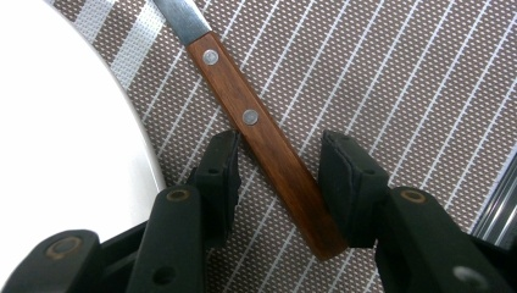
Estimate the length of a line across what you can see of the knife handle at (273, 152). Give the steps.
Actual span ≈ 9.6 cm
Opposite edges: (201, 36), (336, 253)
Span in the image = √((336 - 201)² + (253 - 36)²) = 256 px
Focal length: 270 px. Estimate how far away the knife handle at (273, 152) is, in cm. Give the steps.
Distance = focal length · actual span / span in the image = 270 · 9.6 / 256 = 10.1 cm
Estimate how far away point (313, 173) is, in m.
0.11
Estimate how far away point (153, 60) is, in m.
0.11
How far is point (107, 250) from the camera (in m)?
0.06
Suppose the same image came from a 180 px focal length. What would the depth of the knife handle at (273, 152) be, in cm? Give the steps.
Distance = focal length · actual span / span in the image = 180 · 9.6 / 256 = 6.8 cm
